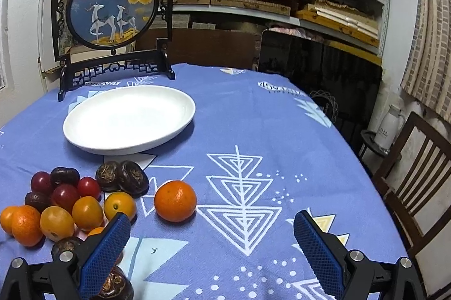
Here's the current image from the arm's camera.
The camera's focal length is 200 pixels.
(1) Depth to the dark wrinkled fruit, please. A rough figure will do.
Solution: 118 mm
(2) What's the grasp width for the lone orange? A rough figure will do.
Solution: 45 mm
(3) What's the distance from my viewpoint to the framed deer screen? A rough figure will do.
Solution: 450 mm
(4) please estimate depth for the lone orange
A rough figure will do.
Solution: 195 mm
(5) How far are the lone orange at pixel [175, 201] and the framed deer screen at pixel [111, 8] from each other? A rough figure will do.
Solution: 633 mm
